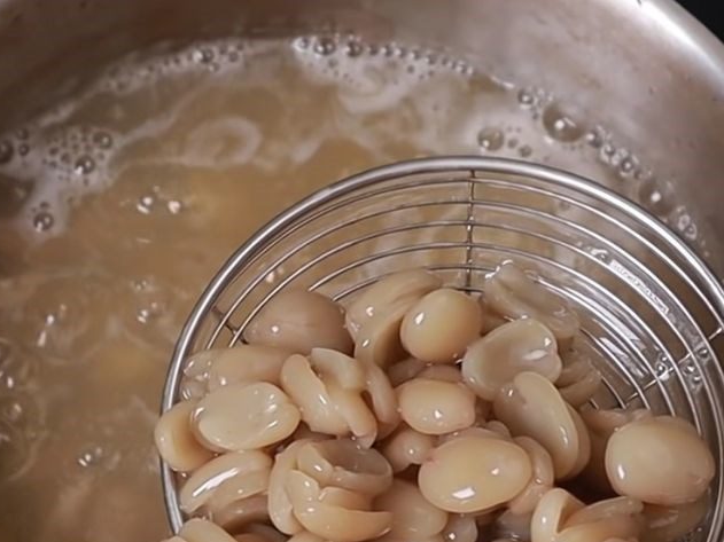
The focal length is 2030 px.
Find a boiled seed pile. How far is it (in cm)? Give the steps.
Pixel: (441, 528)
Edge pixels: (156, 427), (679, 537)
Size in pixels = √((679 − 156)² + (537 − 427)²) = 534 px
Actual size ≈ 12.5 cm
Depth = focal length × actual size ÷ size in pixels = 2030 × 12.5 ÷ 534 = 47.5 cm
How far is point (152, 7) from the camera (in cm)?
60.8
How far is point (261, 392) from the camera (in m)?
0.480
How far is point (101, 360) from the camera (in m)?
0.589
